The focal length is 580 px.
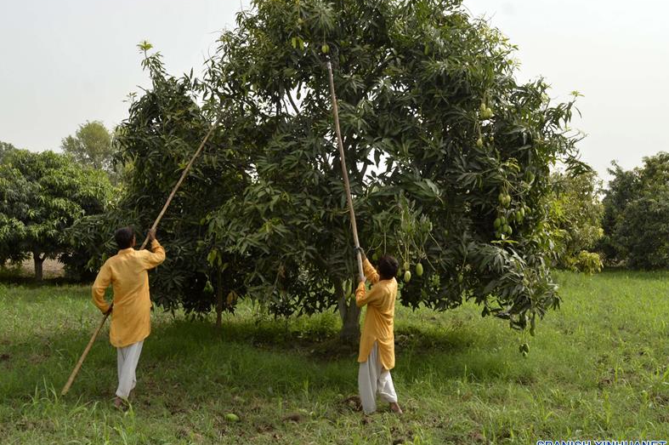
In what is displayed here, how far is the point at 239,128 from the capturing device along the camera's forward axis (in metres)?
6.42

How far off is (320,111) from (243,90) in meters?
0.94

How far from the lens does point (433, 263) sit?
576cm

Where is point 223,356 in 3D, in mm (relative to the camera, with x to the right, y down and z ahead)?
(-1192, 1436, 6227)

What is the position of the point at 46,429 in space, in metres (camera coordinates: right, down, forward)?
(-2.17, 1.56, 4.38)

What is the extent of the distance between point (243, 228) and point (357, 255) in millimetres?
1053

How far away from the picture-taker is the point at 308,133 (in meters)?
5.84

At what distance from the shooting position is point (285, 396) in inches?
209

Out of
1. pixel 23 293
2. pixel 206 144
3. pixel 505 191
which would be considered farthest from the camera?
pixel 23 293

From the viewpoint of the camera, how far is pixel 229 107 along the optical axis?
6.48m

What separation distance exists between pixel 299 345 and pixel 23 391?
311 cm

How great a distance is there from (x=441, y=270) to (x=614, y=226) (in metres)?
17.4

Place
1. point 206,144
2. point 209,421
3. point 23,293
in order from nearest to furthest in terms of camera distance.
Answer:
1. point 209,421
2. point 206,144
3. point 23,293

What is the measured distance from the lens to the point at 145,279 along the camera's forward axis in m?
5.05

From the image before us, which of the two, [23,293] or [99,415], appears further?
[23,293]

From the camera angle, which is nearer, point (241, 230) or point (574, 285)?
point (241, 230)

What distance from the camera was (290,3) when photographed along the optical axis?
20.1ft

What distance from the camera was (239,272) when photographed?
22.2 feet

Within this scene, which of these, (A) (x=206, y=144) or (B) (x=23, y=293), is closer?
(A) (x=206, y=144)

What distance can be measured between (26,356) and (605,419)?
586 centimetres

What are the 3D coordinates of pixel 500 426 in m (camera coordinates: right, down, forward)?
(1.28, 1.57, 4.53)

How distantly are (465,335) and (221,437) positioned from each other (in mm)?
4131

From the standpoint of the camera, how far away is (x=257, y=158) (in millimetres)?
6302
